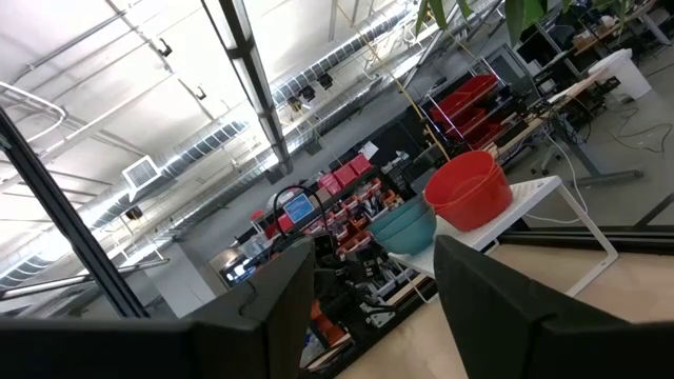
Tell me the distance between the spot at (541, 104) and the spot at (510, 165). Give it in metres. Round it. It comes to 1.22 m.
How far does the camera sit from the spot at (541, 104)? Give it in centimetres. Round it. Depth: 278 cm.
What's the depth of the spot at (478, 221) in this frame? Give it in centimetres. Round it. 50 cm, roughly.
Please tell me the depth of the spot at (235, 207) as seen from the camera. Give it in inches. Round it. It's 187 in away.
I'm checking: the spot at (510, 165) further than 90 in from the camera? yes
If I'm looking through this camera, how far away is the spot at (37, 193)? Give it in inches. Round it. The camera is 28 in from the spot at (37, 193).
